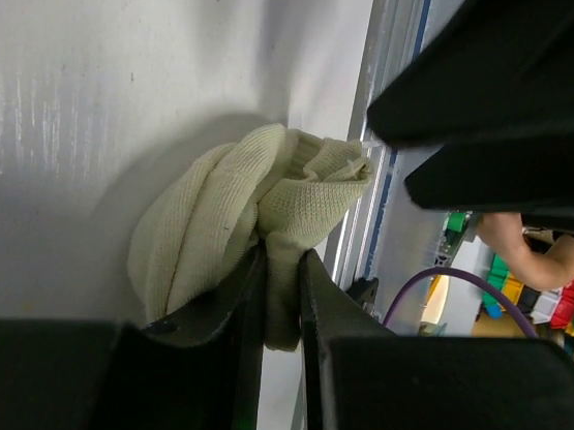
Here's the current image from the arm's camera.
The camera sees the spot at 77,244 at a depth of 9.2cm.
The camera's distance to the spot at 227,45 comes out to 11.4cm.
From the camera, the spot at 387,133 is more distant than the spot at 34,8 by 2.7cm.
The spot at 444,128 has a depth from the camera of 8.9cm.
